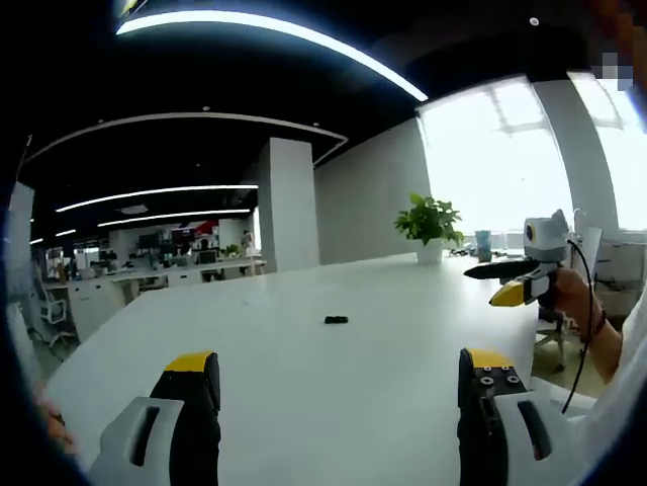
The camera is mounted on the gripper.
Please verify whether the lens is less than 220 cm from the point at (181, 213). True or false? false
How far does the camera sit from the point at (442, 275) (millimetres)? The camera is 672 mm from the point at (442, 275).
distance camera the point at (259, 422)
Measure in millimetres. Depth: 128 mm.
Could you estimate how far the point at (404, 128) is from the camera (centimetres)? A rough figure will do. It's 225 cm away.
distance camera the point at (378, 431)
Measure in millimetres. Maybe 117 mm.
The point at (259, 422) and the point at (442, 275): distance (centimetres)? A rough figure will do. Close to 70 cm.
